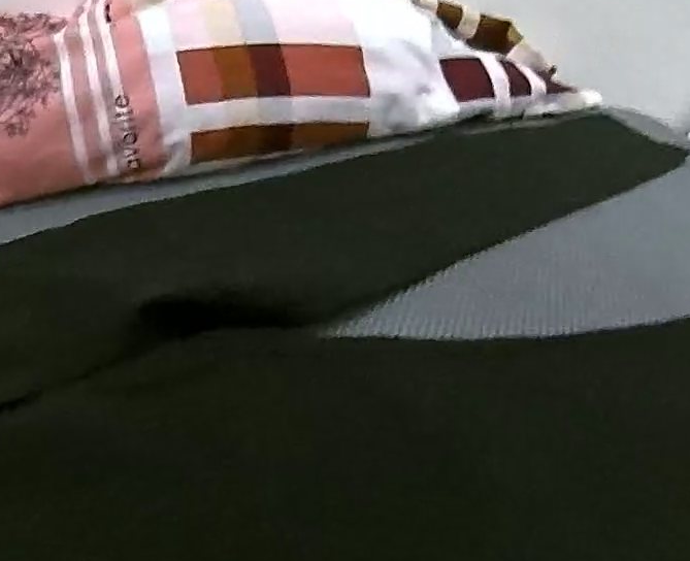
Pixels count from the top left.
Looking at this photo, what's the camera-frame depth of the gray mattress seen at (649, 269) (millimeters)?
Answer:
442
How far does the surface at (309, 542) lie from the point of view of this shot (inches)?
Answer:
9.3
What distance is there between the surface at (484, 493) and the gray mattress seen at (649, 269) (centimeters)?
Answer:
26.9
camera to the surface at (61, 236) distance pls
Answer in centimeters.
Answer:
43.0
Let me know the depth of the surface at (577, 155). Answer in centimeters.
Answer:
59.8
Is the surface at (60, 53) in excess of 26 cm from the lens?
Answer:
Yes
